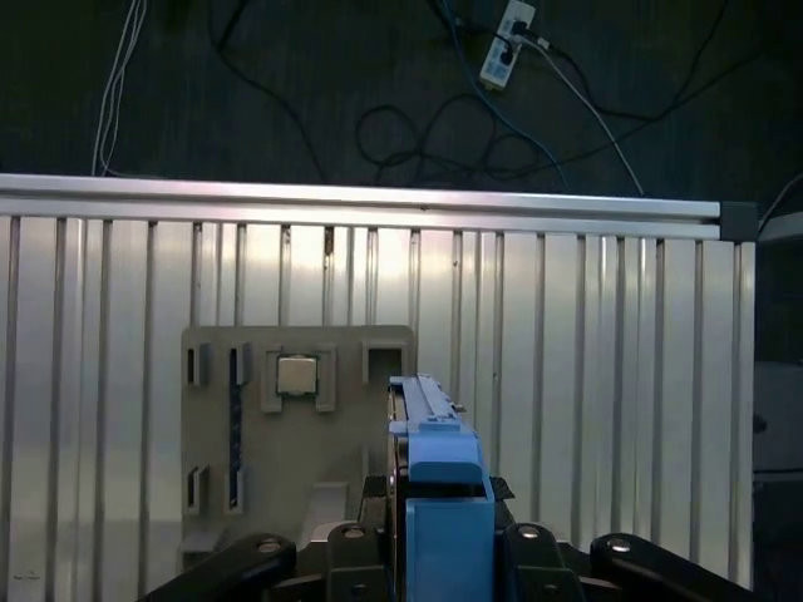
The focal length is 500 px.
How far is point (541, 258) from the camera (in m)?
0.475
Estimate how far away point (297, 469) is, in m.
0.445
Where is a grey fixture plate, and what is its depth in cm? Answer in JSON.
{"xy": [313, 445], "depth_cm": 44.5}
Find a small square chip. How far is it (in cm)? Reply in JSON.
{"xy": [297, 376], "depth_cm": 43.3}
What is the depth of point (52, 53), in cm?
126.6
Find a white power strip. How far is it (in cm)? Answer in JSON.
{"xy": [503, 30], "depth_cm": 129.4}
